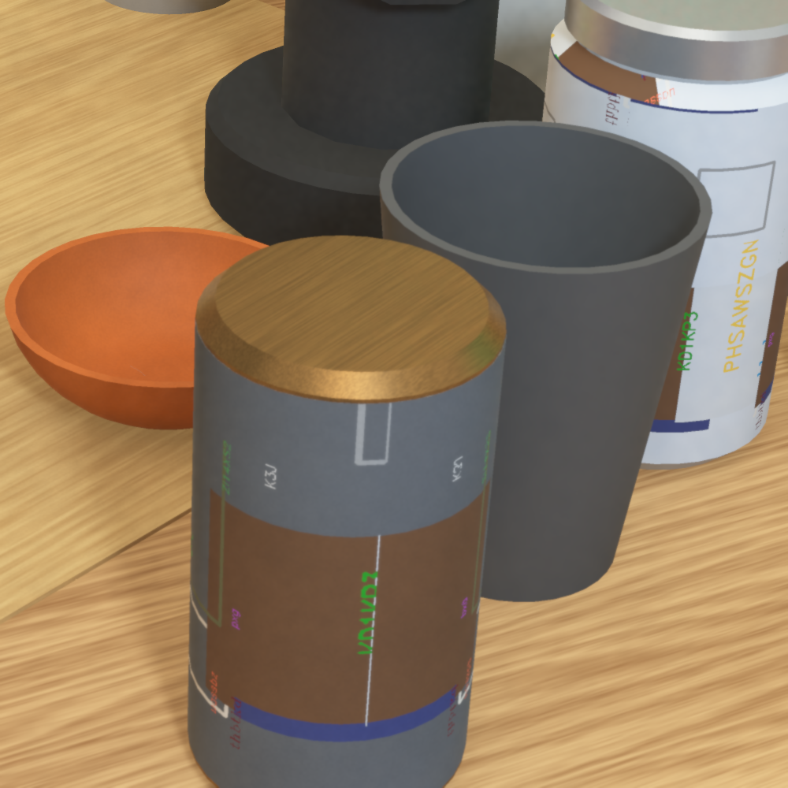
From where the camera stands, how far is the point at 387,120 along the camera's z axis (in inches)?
29.63

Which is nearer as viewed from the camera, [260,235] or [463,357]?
[463,357]

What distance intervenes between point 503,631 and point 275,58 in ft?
0.916

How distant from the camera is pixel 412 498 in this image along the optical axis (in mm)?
492

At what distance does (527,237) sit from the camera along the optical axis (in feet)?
2.076

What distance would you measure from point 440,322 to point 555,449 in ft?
0.328

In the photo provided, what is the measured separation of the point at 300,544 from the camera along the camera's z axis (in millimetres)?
495

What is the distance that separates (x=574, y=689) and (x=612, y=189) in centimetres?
13.2

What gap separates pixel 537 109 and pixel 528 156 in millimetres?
171

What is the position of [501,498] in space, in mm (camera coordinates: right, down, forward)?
(27, 26, 597)

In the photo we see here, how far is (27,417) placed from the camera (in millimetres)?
676

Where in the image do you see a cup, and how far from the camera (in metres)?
(559, 320), 0.561 metres

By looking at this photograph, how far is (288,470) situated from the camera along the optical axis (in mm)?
487

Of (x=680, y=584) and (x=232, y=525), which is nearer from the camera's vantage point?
(x=232, y=525)

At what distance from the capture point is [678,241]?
23.74 inches

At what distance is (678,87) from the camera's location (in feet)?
2.005

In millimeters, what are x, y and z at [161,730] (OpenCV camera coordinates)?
(-56, 80, 566)
